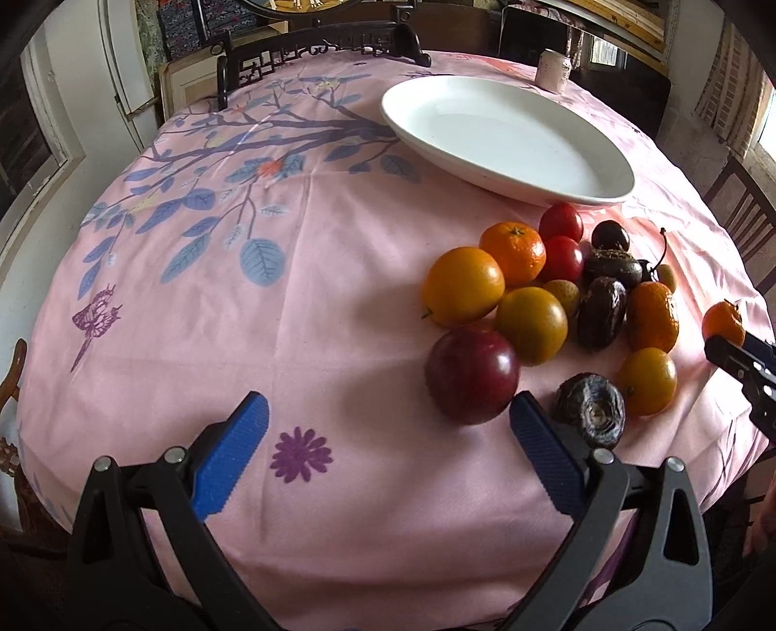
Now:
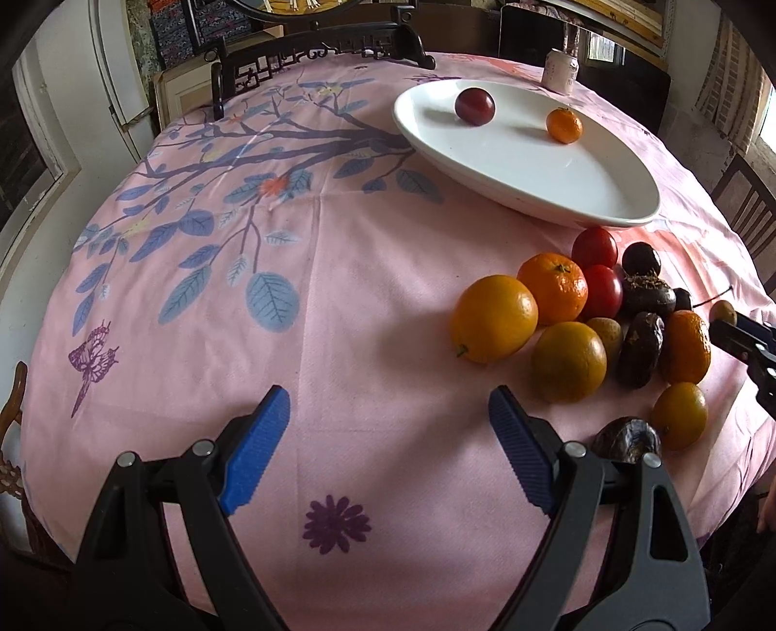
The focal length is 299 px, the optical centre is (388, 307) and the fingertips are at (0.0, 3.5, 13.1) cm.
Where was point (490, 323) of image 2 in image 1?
[457, 290]
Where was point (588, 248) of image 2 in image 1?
[552, 222]
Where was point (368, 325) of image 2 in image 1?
[344, 281]
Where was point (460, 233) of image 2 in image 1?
[433, 208]
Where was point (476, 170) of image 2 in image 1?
[446, 150]
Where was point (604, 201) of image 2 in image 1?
[576, 183]
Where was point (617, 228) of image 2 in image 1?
[586, 206]
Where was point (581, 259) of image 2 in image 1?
[545, 232]
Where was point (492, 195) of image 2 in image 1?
[465, 176]
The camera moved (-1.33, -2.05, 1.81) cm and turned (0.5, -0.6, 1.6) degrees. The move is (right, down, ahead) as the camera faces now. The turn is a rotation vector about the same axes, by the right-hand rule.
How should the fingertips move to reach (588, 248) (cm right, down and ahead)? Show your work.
Match in image 1: (552, 222)
Lens distortion: too large to triangulate
Depth by eye ≈ 14.4 cm
Right of the camera ≈ 11.7 cm
Down from the camera ≈ -3.5 cm
From the fingertips = (right, down, depth) - fingertips = (11.7, -3.5, 14.4) - (0.0, 3.5, 13.1) = (11.7, -7.0, 1.3) cm
Is that point where the fingertips would close? no
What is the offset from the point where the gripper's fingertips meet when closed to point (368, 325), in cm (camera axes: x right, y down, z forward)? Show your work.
Match in image 1: (344, 281)
Lens distortion: small
Corrected for the turn = (344, 281) rotated by (-0.5, 0.6, -1.6) degrees = (347, 285)
Parallax in y = 285 - 325 = -40 px
Pixels from centre = 285 - 307 = -22 px
Depth = (focal length × move down - pixels from centre × move ahead) / parallax = (299 × (-2.05) - (-22) × 1.81) / (-40) = (-612.95 - (-39.82)) / (-40) = -573.13 / (-40) = 14.3 cm
Right of the camera = (x - centre x) × depth / focal length = (368 - 388) × 14.3 / 299 = -1.0 cm
Down from the camera = (y - centre y) × depth / focal length = (325 - 307) × 14.3 / 299 = 0.9 cm
From the fingertips = (right, down, depth) - fingertips = (-1.0, 0.9, 14.3) - (0.0, 3.5, 13.1) = (-1.0, -2.6, 1.2) cm
Is that point where the fingertips would close? no
